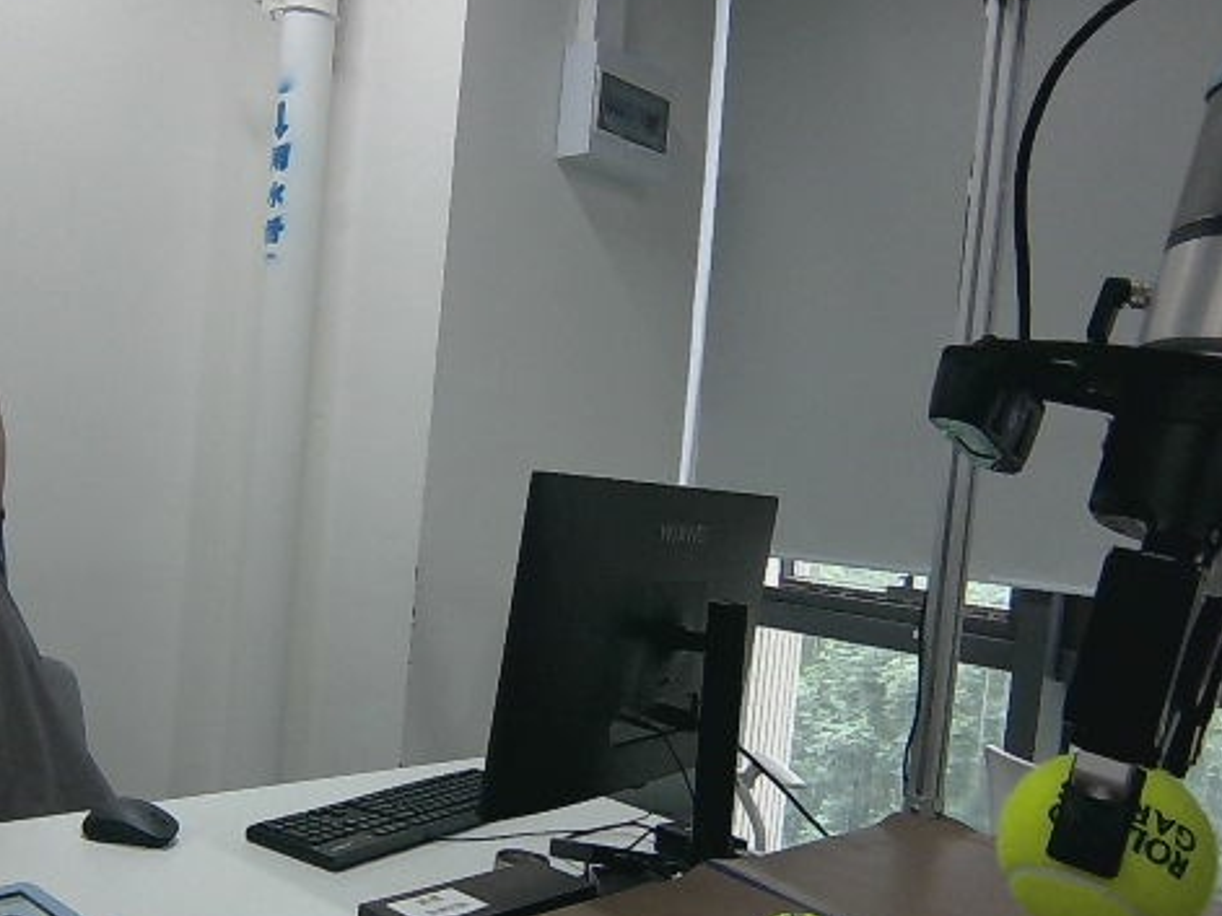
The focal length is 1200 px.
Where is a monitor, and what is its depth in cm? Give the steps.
Position in the image: (623, 564)
Endpoints: (607, 792), (653, 484)
Apparent size = sqrt((653 - 607)^2 + (792 - 484)^2) = 311 px
Physical size ≈ 31.4 cm
Distance from the camera = focal length * physical size / apparent size = 1200 * 31.4 / 311 = 121.2 cm
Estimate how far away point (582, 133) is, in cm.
259.8
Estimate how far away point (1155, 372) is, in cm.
40.4
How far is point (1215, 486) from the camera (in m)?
0.387
